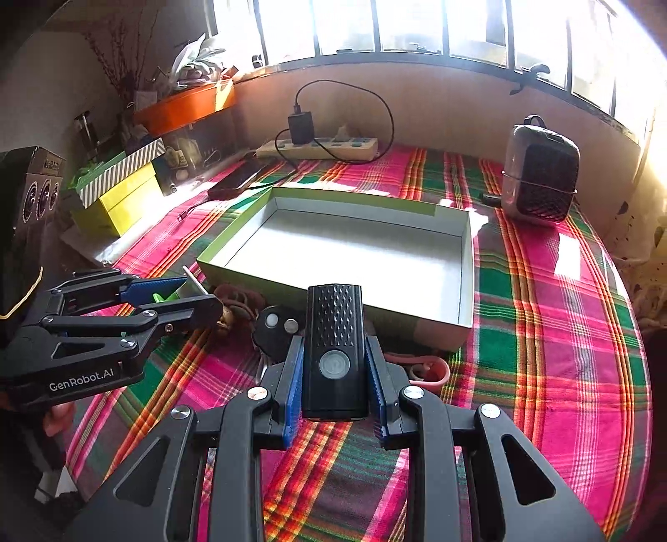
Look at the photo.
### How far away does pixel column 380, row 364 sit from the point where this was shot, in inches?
4 in

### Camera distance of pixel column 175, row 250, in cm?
31 cm

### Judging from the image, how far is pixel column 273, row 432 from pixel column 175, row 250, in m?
0.33 m

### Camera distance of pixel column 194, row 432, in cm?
6 cm

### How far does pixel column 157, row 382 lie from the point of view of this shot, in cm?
17 cm

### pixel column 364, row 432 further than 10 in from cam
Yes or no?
no

